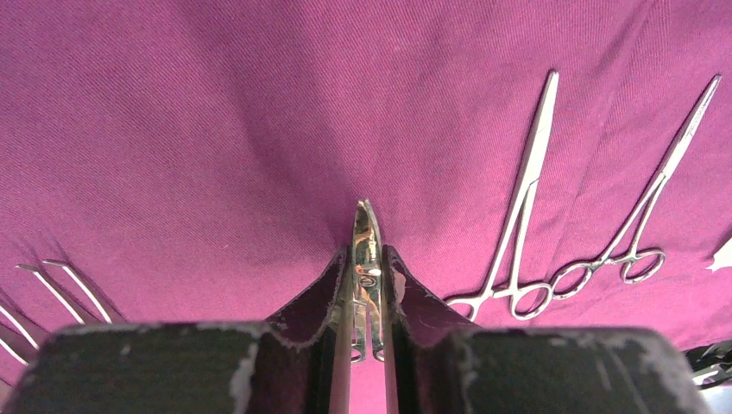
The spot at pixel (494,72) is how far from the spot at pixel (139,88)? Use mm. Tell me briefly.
Roughly 103 millimeters.
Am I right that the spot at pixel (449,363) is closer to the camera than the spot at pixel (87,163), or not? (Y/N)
Y.
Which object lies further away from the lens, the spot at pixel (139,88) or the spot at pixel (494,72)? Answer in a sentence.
The spot at pixel (494,72) is the more distant one.
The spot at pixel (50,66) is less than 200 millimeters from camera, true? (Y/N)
Y.
